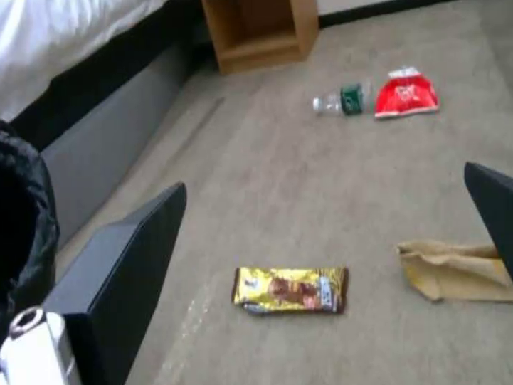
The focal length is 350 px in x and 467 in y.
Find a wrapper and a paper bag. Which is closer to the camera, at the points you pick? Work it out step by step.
Wrapper: at (290, 289), depth ≈ 60.0 cm
Paper bag: at (456, 272), depth ≈ 51.6 cm
Comparison: 51.6 < 60.0
Closer: paper bag
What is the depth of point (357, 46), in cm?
140.5
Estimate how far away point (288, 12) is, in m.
1.683
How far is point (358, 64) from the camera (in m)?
1.272
